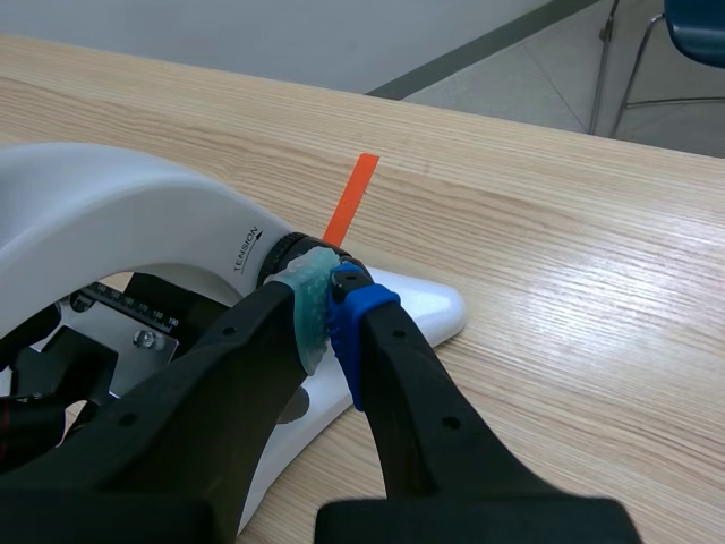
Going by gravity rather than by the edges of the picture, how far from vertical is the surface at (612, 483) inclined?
around 90 deg
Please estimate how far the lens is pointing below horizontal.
around 66 deg
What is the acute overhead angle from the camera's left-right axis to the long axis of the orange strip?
around 66 deg
